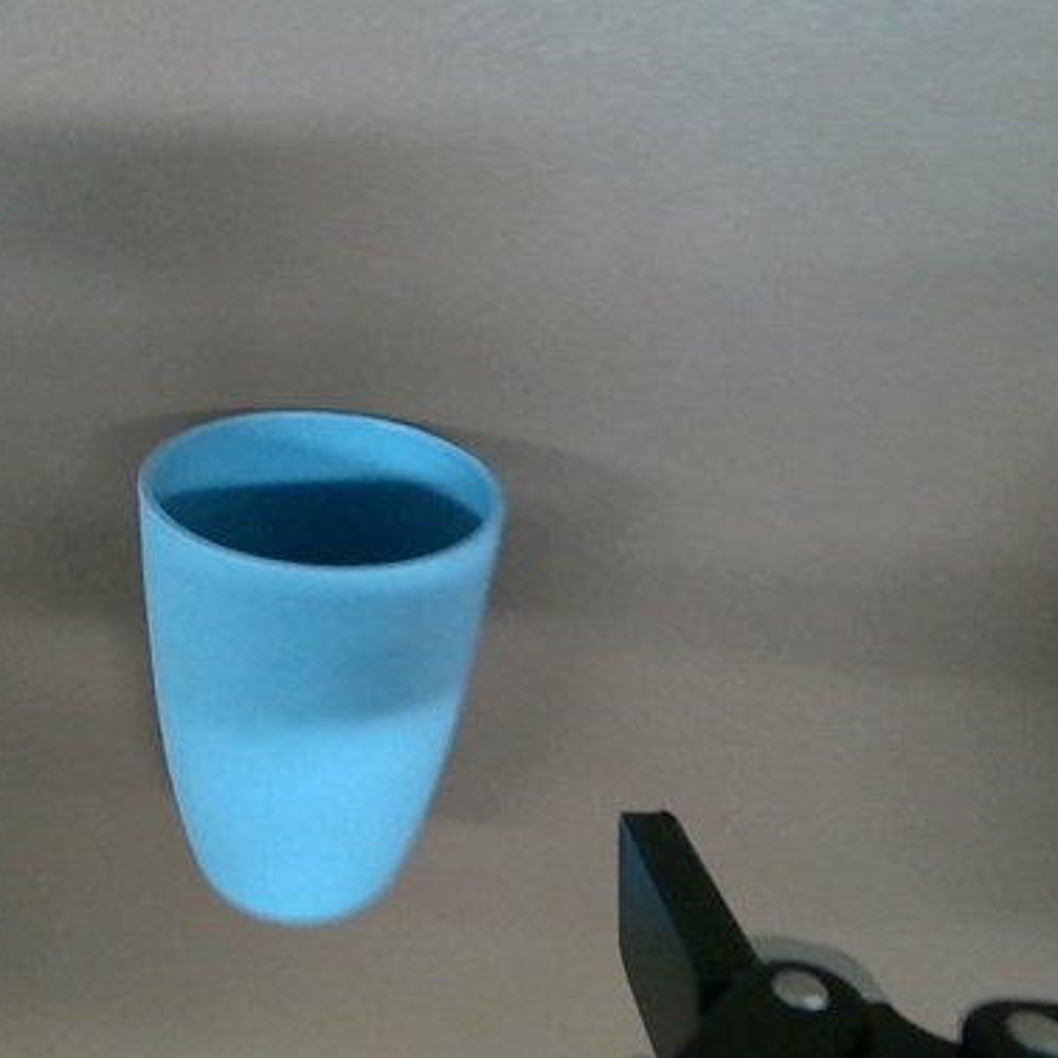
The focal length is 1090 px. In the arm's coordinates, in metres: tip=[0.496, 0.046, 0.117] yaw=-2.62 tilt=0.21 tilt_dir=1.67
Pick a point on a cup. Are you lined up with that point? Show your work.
Cup: at (316, 665)
Where the gripper would land: (342, 645)
Gap right in the picture ≈ -0.006 m
Gap up in the picture ≈ -0.005 m
Picture right, in the arm's axes = (cos(yaw), sin(yaw)) = (cos(-2.62), sin(-2.62)) = (-0.867, -0.498)
Picture up, in the arm's axes = (-sin(yaw), cos(yaw)) = (0.498, -0.867)
Move = gap right × picture right + gap up × picture up = -0.006 × (-0.867, -0.498) + (-0.005) × (0.498, -0.867) = (0.003, 0.007) m
New position = tip + move = (0.496, 0.046) + (0.003, 0.007) = (0.499, 0.053) m
Distance to move = √(0.003² + 0.007²) = 0.008 m
Lined up (within 0.02 m)? 0.008 < 0.02, so yes
